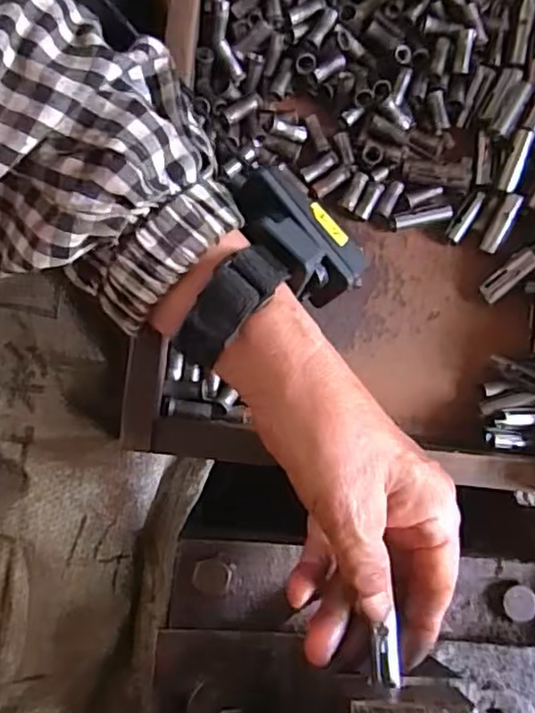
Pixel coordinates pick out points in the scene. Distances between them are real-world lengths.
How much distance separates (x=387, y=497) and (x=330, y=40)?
27.5 centimetres

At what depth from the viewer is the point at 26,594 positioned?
0.353 metres

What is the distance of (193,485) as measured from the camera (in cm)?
39.5

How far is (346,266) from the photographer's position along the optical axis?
0.296m

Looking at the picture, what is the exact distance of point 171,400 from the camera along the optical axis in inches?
14.29

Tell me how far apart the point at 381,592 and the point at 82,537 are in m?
0.171

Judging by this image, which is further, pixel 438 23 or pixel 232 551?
pixel 438 23

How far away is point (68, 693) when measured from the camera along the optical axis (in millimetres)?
349

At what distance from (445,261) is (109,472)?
244 mm

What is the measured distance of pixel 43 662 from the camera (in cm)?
35.0

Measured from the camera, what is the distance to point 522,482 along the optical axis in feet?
1.110

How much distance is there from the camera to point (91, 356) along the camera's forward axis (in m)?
0.381

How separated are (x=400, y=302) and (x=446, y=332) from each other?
35 mm

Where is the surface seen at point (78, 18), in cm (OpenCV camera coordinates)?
(-8.5, -15.1, 27.4)

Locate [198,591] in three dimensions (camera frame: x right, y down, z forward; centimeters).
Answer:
(-3.7, 12.4, 33.9)

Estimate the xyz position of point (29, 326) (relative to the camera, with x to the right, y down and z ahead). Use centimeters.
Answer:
(-14.5, -1.9, 37.9)

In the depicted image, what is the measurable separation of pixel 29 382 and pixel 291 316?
0.189m

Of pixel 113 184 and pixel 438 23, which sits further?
pixel 438 23

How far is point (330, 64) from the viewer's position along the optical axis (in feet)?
1.257

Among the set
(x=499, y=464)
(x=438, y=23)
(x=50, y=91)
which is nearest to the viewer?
(x=50, y=91)

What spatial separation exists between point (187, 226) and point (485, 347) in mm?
225

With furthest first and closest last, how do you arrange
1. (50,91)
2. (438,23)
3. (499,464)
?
(438,23) > (499,464) > (50,91)

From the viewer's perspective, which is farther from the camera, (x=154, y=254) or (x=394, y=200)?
(x=394, y=200)
